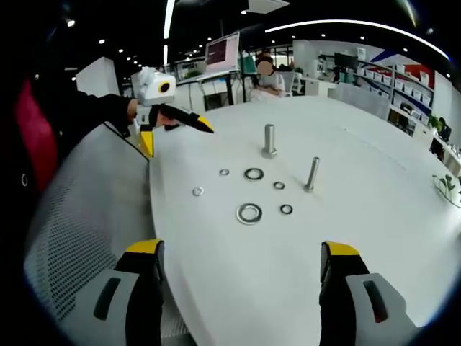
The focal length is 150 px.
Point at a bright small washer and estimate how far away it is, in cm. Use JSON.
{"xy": [248, 205], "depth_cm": 21.7}
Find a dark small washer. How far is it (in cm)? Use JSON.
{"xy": [248, 171], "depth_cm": 27.8}
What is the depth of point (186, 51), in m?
3.07
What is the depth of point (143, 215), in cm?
21.7
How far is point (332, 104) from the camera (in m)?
0.71
